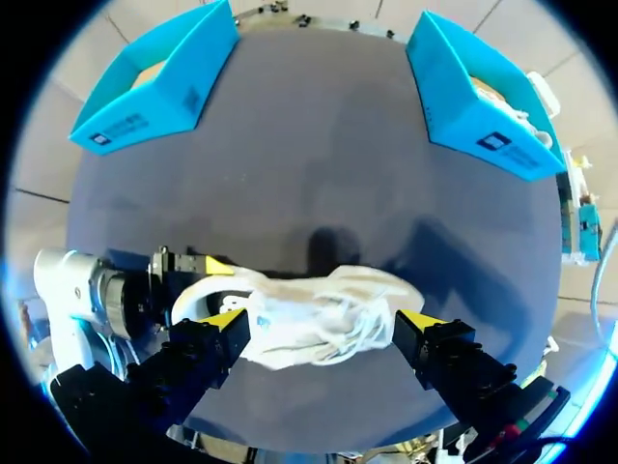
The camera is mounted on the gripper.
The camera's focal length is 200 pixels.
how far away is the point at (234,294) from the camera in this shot 230 mm
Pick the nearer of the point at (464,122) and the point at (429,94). The point at (464,122)
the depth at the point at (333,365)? 263 mm
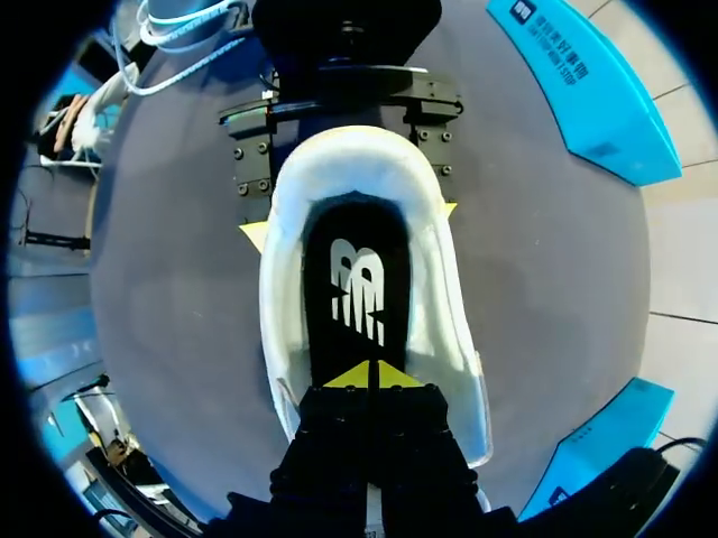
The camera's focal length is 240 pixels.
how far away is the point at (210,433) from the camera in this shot 158 mm
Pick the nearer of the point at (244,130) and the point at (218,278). The point at (244,130)
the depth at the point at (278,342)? 92 mm
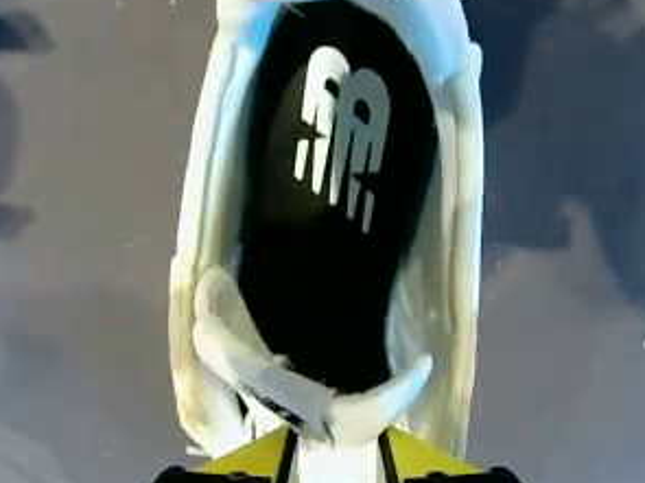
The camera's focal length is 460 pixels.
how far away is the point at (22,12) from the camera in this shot 181 mm
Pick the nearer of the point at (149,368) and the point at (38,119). The point at (38,119)
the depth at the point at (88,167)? 203 mm
